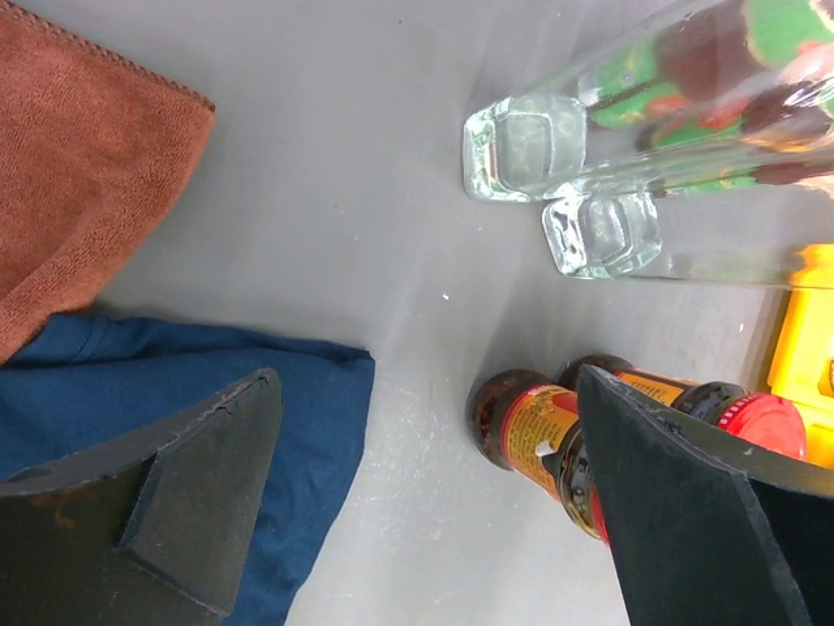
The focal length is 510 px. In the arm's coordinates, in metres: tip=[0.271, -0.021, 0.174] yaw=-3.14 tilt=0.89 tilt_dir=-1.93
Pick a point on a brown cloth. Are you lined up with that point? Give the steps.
Brown cloth: pixel (102, 137)
Going straight down, the gripper lands at: (321, 333)
Error right in the picture: about -0.104 m
Error up in the picture: about 0.097 m
Picture right, in the arm's axes = (cos(yaw), sin(yaw)) = (cos(-3.14), sin(-3.14)) = (-1.000, -0.002)
Picture up, in the arm's axes = (-sin(yaw), cos(yaw)) = (0.002, -1.000)
Move = error right * picture right + error up * picture up = -0.104 * (-1.000, -0.002) + 0.097 * (0.002, -1.000) = (0.104, -0.097) m
New position = tip + move = (0.271, -0.021) + (0.104, -0.097) = (0.375, -0.118) m
Distance to move = sqrt(0.104^2 + (-0.097)^2) = 0.142 m
Lined up (within 0.02 m)? 0.142 >= 0.02, so no
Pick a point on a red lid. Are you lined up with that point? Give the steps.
Red lid: pixel (765, 420)
Going straight down, the gripper lands at: (321, 333)
Error right in the picture: about 0.190 m
Error up in the picture: about -0.038 m
Picture right, in the arm's axes = (cos(yaw), sin(yaw)) = (cos(-3.14), sin(-3.14)) = (-1.000, -0.002)
Picture up, in the arm's axes = (-sin(yaw), cos(yaw)) = (0.002, -1.000)
Move = error right * picture right + error up * picture up = 0.190 * (-1.000, -0.002) + (-0.038) * (0.002, -1.000) = (-0.190, 0.038) m
New position = tip + move = (0.271, -0.021) + (-0.190, 0.038) = (0.081, 0.017) m
Distance to move = sqrt((-0.190)^2 + 0.038^2) = 0.194 m
Lined up (within 0.02 m)? 0.194 >= 0.02, so no
